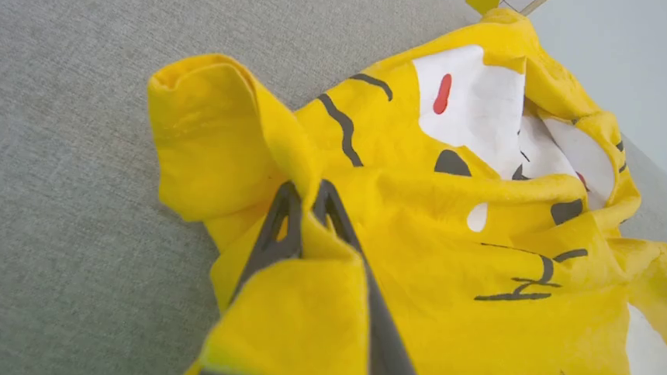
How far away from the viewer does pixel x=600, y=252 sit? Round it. Pixel x=600, y=252 sits about 9 in away.
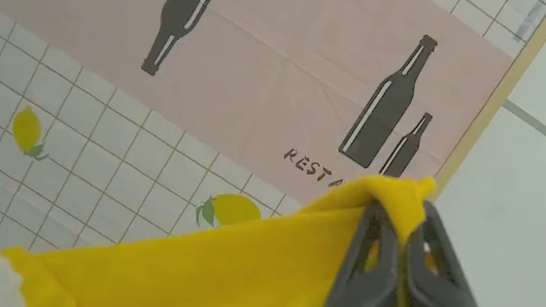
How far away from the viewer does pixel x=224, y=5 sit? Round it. Pixel x=224, y=5 sits about 24 in away.
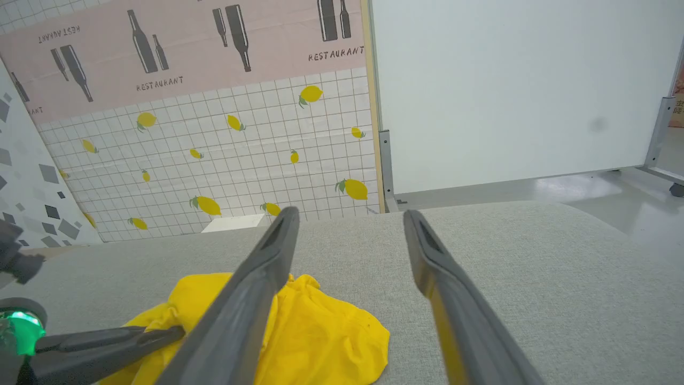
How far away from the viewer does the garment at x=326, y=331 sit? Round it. The garment at x=326, y=331 sits about 9 in away.
